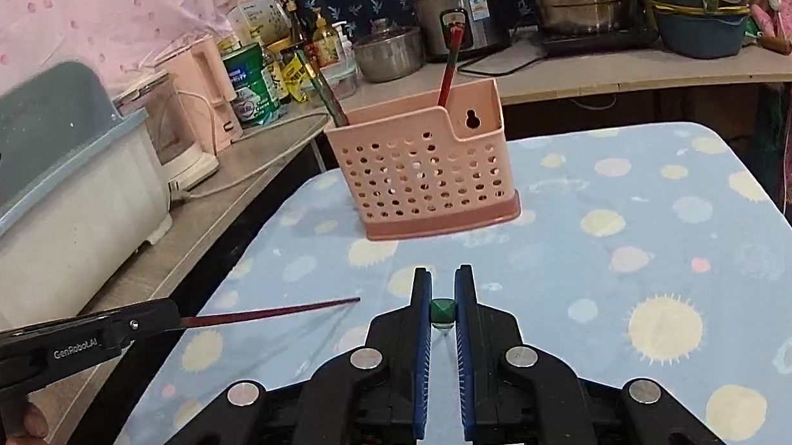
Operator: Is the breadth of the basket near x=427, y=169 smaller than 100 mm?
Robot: no
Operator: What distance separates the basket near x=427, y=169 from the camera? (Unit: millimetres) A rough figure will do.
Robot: 412
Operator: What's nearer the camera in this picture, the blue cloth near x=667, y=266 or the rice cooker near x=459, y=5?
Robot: blue cloth
